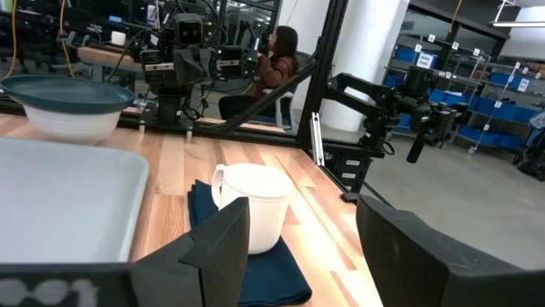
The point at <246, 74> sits 2.0 feet from the camera.
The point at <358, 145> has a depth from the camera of 3.0 feet.
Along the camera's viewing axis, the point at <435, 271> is 0.2 feet out.
